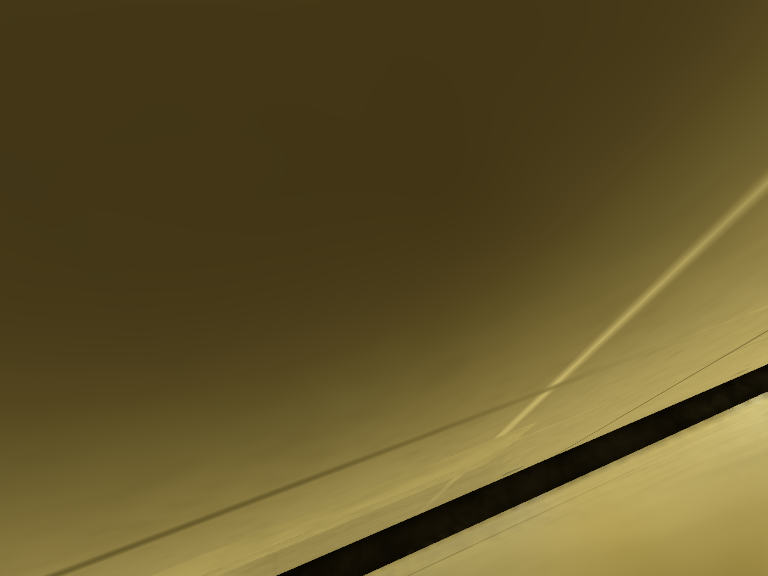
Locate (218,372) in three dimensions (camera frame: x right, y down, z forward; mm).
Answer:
(-68, 35, 158)

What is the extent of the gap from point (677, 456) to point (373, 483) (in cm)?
34.7

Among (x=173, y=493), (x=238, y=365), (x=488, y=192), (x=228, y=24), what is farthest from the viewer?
(x=173, y=493)

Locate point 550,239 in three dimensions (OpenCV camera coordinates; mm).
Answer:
(73, -21, 169)

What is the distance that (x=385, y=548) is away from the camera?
1332 millimetres

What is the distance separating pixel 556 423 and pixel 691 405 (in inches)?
57.71

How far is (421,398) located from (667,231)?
18.6 centimetres

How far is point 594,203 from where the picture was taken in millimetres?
159

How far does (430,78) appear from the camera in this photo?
0.295 ft

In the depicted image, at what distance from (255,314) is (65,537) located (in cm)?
24.9

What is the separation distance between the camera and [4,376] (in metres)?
0.117

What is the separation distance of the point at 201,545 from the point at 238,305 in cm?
43.9

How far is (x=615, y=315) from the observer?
29.7 centimetres

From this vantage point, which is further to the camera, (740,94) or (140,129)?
(740,94)

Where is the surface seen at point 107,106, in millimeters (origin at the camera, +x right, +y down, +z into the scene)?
(-51, -34, 72)

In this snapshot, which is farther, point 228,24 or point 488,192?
point 488,192

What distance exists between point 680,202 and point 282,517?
1.662ft

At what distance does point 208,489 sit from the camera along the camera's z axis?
10.92 inches

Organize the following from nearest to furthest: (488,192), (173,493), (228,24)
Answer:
(228,24) → (488,192) → (173,493)

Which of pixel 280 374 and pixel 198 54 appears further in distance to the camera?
pixel 280 374

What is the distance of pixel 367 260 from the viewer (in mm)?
135

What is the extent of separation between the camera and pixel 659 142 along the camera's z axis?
14.1 cm

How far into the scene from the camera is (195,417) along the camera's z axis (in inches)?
7.18
